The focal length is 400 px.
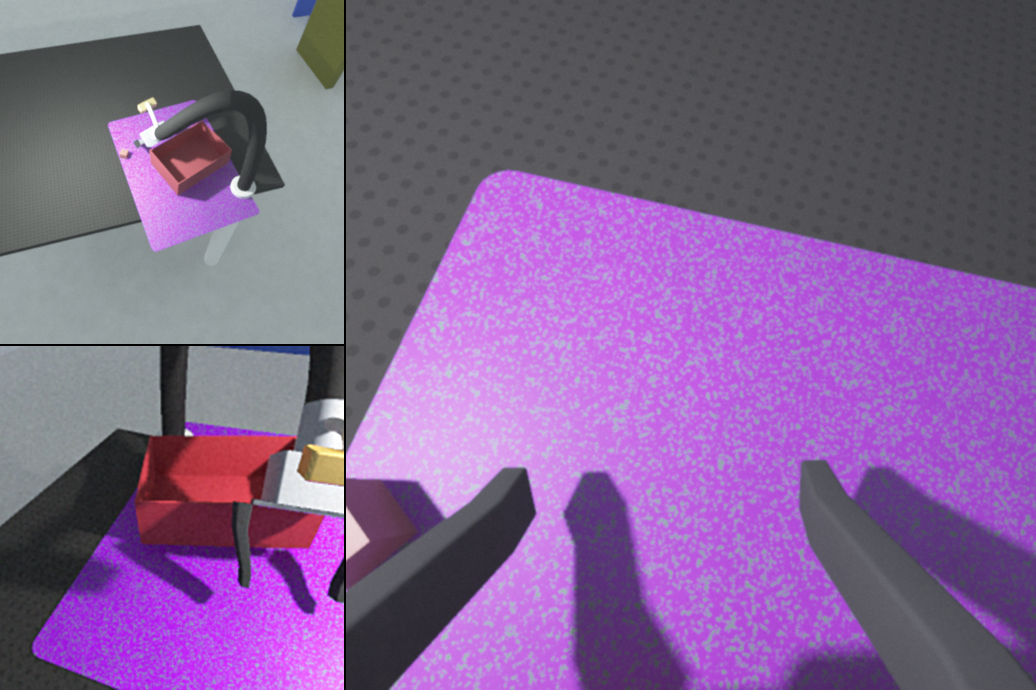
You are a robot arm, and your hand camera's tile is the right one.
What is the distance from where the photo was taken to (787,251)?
0.742ft

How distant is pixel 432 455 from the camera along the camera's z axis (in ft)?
0.60

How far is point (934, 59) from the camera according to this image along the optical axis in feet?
0.96

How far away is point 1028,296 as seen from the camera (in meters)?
0.23

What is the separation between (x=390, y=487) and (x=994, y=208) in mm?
364

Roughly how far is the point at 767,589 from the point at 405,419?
17.7cm

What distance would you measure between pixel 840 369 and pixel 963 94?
0.794 feet

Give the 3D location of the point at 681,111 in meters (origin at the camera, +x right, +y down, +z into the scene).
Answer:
(-0.005, -0.151, 0.260)

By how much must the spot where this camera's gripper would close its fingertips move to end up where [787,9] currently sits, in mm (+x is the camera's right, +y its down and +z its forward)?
(83, -308, 150)

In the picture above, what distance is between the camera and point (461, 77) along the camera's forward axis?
25.8 cm

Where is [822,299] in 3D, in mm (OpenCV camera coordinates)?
(73, -25, 217)

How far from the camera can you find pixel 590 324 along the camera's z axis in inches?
8.10

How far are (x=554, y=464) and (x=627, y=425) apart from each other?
0.04 meters

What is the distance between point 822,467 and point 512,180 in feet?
0.72

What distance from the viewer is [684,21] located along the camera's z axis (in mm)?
288

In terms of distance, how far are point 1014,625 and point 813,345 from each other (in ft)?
0.49

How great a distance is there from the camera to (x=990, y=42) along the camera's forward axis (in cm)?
30.2

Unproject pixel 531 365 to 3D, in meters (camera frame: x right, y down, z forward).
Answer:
(-0.076, 0.010, 0.198)

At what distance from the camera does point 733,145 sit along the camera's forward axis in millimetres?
253
